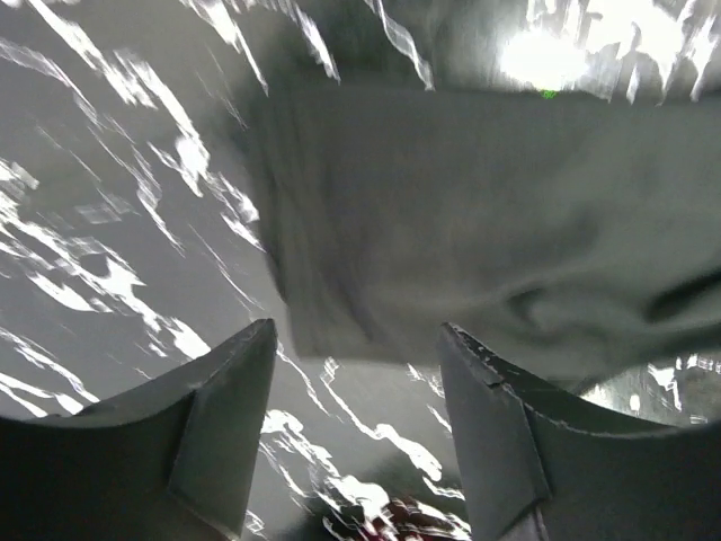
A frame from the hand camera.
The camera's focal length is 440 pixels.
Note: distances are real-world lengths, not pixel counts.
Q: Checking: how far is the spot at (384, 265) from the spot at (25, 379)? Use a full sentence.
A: The estimated distance from the spot at (25, 379) to the spot at (384, 265) is 9.4 inches.
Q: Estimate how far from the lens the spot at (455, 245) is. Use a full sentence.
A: From the viewpoint of this photo, the spot at (455, 245) is 7.9 inches away.
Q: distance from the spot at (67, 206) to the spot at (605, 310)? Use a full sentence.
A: The actual distance between the spot at (67, 206) and the spot at (605, 310) is close to 10.4 inches.
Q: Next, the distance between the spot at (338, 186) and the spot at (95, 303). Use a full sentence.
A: The distance of the spot at (338, 186) from the spot at (95, 303) is about 6.0 inches.
